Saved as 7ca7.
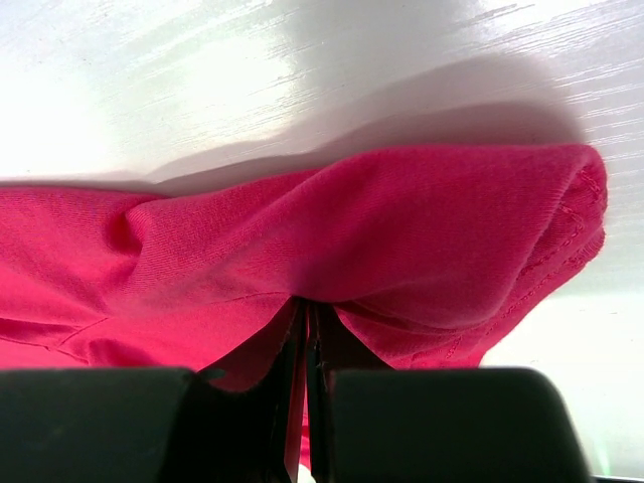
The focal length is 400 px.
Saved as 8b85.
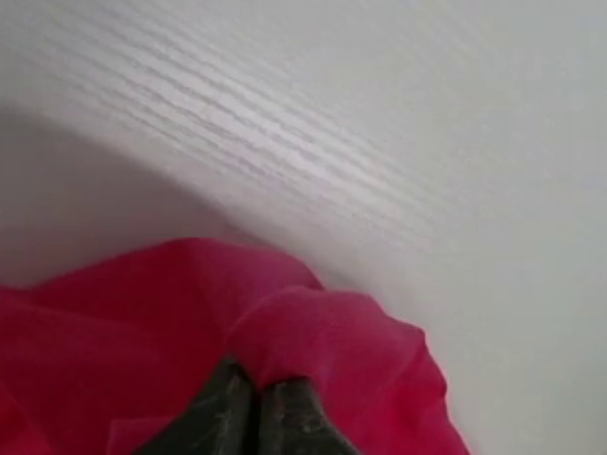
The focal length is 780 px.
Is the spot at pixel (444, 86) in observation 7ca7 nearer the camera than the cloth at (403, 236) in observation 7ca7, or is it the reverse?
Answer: the spot at pixel (444, 86) in observation 7ca7
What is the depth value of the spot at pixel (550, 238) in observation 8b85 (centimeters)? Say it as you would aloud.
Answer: thirty-two centimetres
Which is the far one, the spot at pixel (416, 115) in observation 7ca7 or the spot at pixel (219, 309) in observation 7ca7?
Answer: the spot at pixel (219, 309) in observation 7ca7
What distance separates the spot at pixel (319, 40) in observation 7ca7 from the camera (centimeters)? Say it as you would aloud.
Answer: eight centimetres
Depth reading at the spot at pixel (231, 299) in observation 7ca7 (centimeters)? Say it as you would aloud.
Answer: fifteen centimetres
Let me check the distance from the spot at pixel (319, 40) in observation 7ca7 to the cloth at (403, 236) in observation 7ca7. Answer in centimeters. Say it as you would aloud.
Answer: five centimetres
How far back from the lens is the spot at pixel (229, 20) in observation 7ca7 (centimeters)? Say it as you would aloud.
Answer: eight centimetres
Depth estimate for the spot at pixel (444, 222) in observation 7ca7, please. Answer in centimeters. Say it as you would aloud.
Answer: ten centimetres
